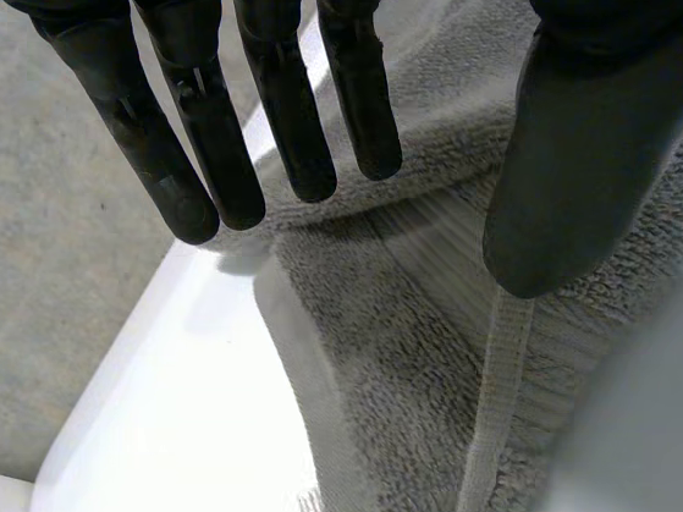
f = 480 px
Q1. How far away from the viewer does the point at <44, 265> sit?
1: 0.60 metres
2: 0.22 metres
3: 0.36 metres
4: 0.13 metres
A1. 1

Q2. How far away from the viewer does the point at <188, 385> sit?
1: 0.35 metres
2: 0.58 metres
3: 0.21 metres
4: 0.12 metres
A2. 1

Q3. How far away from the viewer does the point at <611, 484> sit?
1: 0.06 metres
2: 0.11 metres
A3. 2

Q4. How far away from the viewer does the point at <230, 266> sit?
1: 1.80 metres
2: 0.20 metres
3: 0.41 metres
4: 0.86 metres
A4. 3

